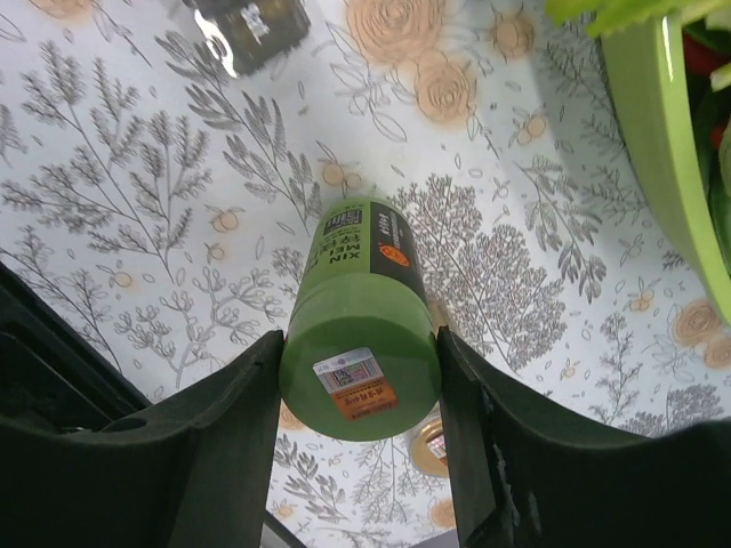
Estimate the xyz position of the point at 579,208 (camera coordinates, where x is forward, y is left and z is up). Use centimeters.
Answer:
(25.3, -12.1, 4.0)

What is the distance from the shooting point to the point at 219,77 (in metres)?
0.203

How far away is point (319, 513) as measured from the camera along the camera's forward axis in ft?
1.176

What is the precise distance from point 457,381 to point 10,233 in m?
0.243

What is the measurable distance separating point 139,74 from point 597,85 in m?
0.218

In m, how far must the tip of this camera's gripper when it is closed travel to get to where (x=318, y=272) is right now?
0.026

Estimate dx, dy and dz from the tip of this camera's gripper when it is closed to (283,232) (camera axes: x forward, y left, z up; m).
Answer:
(0.093, 0.043, 0.044)

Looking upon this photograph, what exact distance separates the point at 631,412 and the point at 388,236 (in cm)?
28.2

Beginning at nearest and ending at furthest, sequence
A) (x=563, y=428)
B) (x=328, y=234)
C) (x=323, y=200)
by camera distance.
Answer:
(x=563, y=428)
(x=328, y=234)
(x=323, y=200)

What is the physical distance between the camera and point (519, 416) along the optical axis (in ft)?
0.248

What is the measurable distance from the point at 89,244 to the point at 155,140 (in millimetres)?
69

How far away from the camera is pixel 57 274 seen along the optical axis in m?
0.240

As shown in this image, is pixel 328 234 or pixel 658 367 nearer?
pixel 328 234

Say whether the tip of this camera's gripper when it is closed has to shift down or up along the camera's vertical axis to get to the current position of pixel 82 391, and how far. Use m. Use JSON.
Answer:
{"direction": "down", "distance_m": 0.051}

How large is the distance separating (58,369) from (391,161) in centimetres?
23.3

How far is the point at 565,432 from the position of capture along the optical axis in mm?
66

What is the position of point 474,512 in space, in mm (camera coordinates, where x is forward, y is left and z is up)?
(89, -22, -47)

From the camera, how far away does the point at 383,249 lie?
0.528 feet

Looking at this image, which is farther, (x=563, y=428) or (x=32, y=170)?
(x=32, y=170)

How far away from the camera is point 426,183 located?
237 millimetres

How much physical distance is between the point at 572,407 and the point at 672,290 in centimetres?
10.7

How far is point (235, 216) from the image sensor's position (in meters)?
0.235

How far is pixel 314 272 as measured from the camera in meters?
0.153

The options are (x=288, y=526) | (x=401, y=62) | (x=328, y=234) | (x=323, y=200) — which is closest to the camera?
(x=328, y=234)

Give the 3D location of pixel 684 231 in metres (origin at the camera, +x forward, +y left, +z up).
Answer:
(0.182, -0.131, 0.020)

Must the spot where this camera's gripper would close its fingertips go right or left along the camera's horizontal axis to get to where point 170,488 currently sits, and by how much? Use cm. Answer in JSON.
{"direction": "left", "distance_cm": 2.4}

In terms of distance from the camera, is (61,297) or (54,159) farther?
(61,297)
